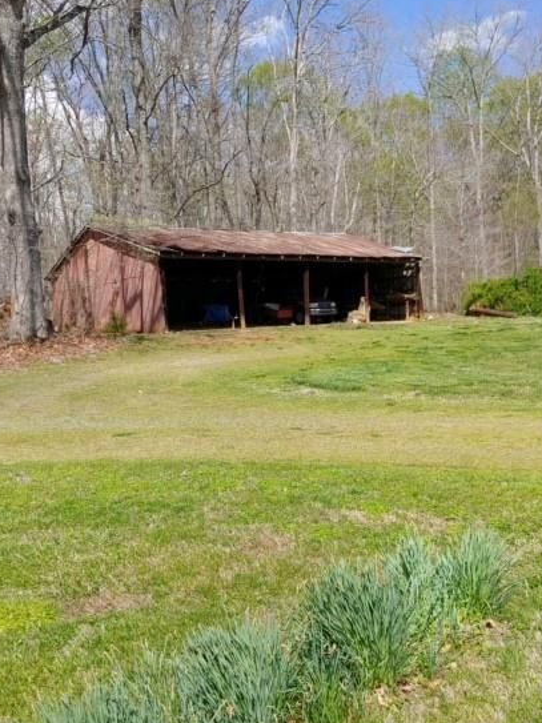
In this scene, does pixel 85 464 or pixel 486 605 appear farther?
pixel 85 464

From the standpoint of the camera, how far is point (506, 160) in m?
39.2

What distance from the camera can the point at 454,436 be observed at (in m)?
6.79

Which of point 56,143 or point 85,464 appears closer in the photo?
point 85,464

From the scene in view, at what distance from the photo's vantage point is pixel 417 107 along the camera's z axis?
129ft

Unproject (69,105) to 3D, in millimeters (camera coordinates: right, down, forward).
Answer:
(-9236, -11732, 30821)

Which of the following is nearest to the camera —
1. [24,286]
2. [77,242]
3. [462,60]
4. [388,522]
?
[388,522]

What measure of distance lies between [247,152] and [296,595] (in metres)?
33.4

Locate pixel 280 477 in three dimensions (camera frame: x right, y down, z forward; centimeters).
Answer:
(7, 90, 520)

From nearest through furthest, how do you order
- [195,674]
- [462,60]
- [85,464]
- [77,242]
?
[195,674] → [85,464] → [77,242] → [462,60]

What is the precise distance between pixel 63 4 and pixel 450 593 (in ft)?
60.1

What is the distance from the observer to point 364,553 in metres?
3.60

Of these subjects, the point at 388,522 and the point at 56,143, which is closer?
the point at 388,522

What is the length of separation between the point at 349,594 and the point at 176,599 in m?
1.06

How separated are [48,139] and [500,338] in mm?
22607

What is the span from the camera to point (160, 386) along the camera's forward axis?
38.2 ft

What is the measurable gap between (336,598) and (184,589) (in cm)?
109

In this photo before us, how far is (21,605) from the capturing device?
3.13m

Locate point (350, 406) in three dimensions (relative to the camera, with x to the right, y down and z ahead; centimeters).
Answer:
(109, 62, 915)

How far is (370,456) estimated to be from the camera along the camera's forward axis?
19.7 feet

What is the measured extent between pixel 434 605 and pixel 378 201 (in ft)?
124

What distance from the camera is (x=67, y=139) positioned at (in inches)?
1235

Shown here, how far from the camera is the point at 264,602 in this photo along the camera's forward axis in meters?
3.05
